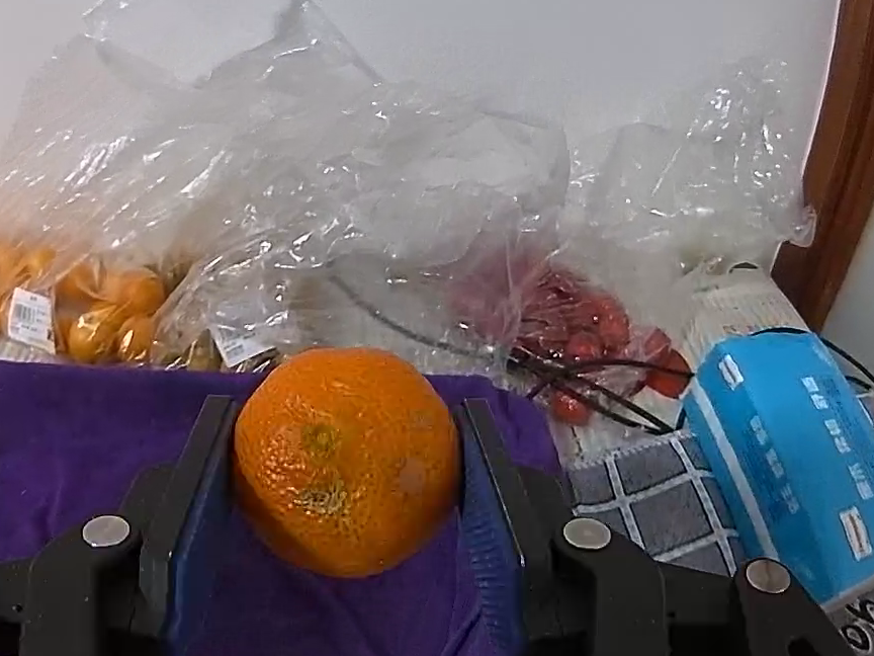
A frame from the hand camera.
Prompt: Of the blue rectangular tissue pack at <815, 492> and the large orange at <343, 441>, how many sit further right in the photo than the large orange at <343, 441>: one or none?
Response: one

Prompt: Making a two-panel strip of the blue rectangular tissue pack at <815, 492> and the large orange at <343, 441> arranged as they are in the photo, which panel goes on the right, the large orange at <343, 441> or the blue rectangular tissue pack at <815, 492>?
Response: the blue rectangular tissue pack

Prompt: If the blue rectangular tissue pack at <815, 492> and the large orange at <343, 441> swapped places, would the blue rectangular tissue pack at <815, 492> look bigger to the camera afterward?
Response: yes

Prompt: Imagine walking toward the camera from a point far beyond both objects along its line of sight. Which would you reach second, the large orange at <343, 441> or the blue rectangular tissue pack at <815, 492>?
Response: the large orange

